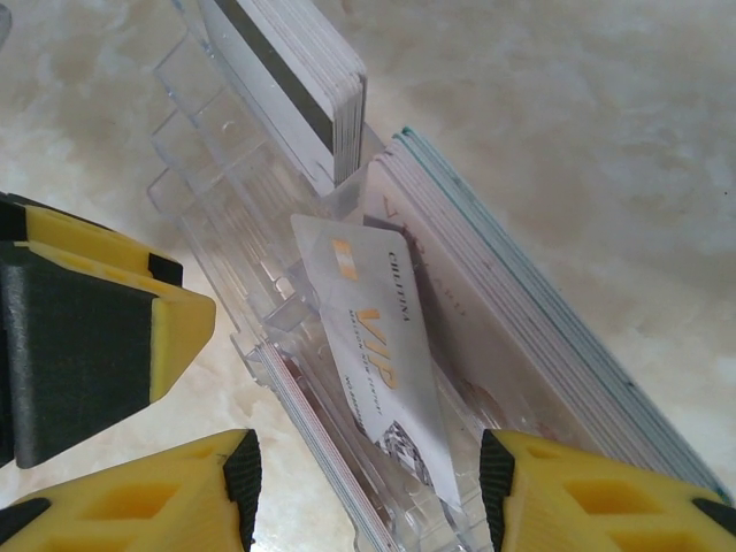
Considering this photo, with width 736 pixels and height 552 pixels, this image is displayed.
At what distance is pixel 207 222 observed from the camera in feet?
0.799

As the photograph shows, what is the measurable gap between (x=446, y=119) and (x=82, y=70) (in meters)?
0.237

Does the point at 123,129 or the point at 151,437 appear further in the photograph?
the point at 123,129

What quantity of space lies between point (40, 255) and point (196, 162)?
0.467 feet

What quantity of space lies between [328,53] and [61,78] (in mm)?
279

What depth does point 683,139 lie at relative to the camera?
0.611 ft

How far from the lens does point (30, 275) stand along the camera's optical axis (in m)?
0.111

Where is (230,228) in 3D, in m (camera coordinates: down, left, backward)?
(-0.028, 0.073, -0.239)

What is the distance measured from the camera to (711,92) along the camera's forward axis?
18.6cm

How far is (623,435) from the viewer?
7.9cm

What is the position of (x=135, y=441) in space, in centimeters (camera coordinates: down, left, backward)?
(8.5, 12.3, -23.7)

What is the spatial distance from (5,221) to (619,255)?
0.236 m

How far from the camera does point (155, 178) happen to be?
0.843 feet

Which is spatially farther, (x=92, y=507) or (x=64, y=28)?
(x=64, y=28)

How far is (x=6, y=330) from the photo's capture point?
0.114 meters

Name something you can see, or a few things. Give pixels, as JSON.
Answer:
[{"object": "clear plastic compartmented tray", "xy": [213, 190]}]

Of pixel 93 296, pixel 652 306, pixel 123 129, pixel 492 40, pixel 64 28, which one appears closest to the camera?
pixel 93 296

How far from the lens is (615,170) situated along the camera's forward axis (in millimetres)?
192
